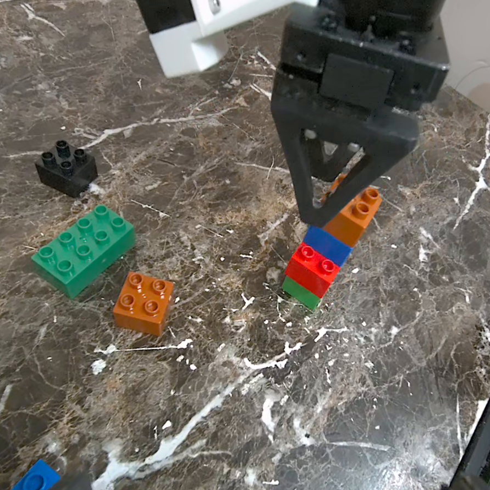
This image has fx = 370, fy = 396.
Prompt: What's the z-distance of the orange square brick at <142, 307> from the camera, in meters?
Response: around 0.248 m

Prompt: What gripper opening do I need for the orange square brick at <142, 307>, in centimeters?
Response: around 3.3 cm

